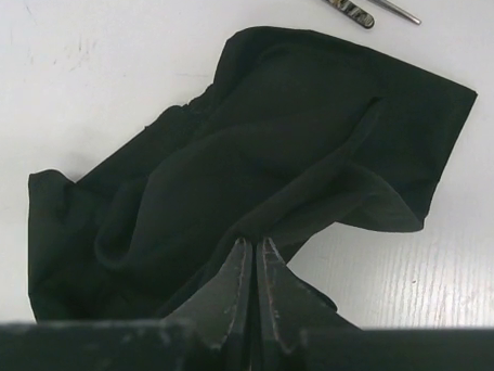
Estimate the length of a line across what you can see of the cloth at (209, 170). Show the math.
True size ≈ 43.6 cm
Opposite edges: (29, 231), (462, 86)
Size in the image = √((462 - 29)² + (231 - 86)²) = 457 px
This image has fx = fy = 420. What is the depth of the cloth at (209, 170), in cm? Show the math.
Distance = focal length × true size / size in the image = 420 × 43.6 / 457 = 40.1 cm
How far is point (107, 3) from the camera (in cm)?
51.6
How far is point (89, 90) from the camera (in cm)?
50.4
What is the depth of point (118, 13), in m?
0.510
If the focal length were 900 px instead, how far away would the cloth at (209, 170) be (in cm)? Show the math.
Distance = focal length × true size / size in the image = 900 × 43.6 / 457 = 85.9 cm
